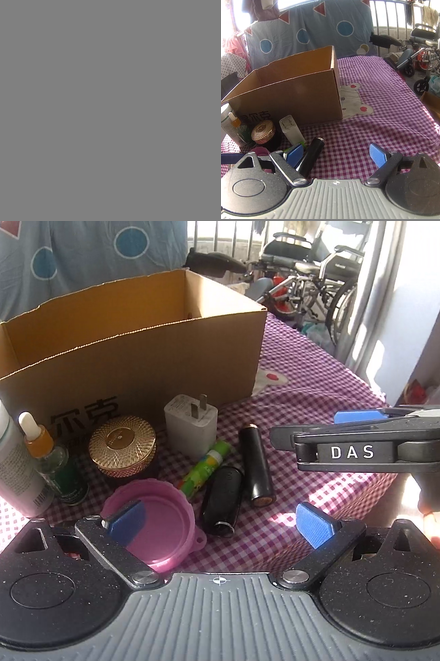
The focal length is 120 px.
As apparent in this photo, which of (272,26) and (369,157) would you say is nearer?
(369,157)

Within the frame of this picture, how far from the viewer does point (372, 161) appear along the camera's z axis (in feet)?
0.564

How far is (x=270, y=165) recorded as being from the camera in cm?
7.5

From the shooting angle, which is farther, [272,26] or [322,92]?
[272,26]

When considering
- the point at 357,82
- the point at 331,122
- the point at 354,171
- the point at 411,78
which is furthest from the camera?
the point at 411,78

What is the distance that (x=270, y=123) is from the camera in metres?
0.228

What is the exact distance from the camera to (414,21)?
44.18 inches

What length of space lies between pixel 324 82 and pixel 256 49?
1789mm

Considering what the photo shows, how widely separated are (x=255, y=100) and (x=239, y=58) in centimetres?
134.0

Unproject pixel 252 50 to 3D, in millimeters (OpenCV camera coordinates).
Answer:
(-1133, -855, 1413)

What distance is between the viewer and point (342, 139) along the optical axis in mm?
219

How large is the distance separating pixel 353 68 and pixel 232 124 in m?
0.434

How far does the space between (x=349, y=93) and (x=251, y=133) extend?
0.863ft

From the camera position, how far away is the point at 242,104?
23.3 centimetres

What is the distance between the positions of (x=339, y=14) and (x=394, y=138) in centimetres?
156.2

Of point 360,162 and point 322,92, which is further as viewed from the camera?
point 322,92

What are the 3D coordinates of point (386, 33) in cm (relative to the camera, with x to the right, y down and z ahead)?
(75.1, -105.7, 137.0)

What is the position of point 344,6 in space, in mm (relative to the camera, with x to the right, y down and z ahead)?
(141, -1242, 1135)

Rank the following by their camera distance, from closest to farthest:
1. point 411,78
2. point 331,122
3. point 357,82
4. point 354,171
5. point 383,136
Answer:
1. point 354,171
2. point 383,136
3. point 331,122
4. point 357,82
5. point 411,78

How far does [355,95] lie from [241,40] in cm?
201.0

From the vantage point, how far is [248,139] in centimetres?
23.1

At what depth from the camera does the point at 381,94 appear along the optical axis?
0.300 meters

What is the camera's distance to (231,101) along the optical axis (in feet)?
0.743
